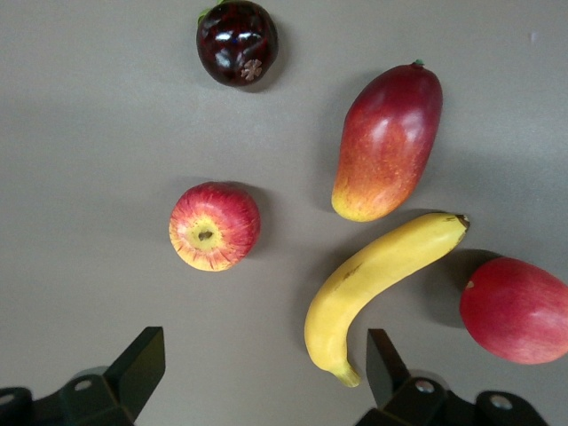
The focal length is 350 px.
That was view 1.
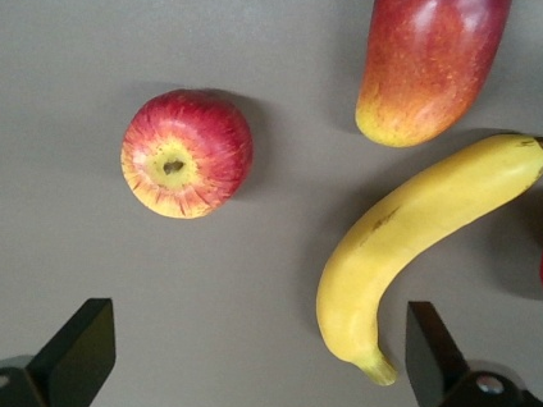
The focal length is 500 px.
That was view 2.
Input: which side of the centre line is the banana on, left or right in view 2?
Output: right
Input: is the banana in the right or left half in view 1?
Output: right
